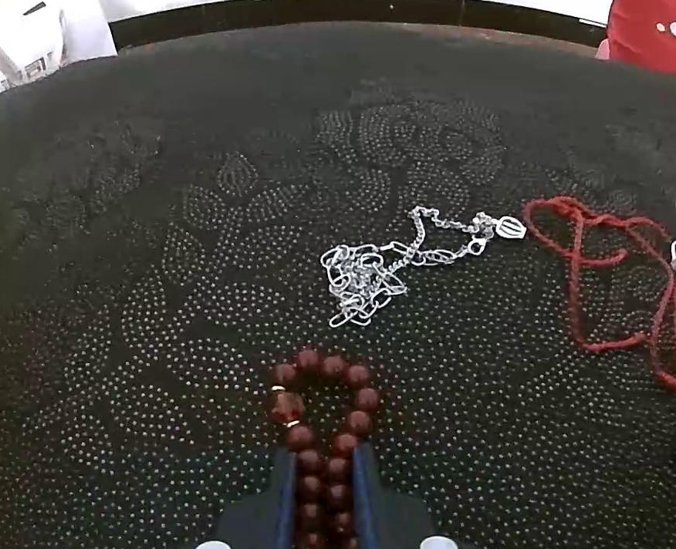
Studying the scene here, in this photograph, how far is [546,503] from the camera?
117 millimetres

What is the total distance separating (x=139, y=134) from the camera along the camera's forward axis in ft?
0.724

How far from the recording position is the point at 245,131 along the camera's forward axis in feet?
0.718

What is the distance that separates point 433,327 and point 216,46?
0.241 meters

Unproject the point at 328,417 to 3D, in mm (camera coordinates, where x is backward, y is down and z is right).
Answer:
(-132, 41, -3)

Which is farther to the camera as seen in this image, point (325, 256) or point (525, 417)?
point (325, 256)

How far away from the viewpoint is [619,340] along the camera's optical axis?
0.152 metres

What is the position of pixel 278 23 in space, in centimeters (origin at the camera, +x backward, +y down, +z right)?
(-131.6, -78.7, -17.3)

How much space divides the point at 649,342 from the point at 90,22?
1248mm

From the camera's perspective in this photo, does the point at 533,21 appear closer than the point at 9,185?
No

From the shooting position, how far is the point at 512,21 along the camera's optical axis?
4.417ft

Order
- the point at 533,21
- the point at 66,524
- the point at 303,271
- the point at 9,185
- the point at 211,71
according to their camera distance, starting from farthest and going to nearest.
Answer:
the point at 533,21 > the point at 211,71 > the point at 9,185 > the point at 303,271 > the point at 66,524

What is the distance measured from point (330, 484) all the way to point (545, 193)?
0.157 meters

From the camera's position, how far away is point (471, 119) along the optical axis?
0.230 metres

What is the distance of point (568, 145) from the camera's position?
22.4 centimetres

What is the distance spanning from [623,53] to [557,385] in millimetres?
656

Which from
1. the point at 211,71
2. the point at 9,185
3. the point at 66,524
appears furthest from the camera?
the point at 211,71

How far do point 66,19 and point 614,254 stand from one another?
3.875 feet

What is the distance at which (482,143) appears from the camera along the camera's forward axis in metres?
0.217

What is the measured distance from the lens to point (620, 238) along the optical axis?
7.25 inches

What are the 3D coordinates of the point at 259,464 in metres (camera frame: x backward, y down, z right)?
(-0.125, 0.053, -0.022)

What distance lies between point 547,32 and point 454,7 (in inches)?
13.91

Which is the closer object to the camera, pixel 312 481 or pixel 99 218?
pixel 312 481
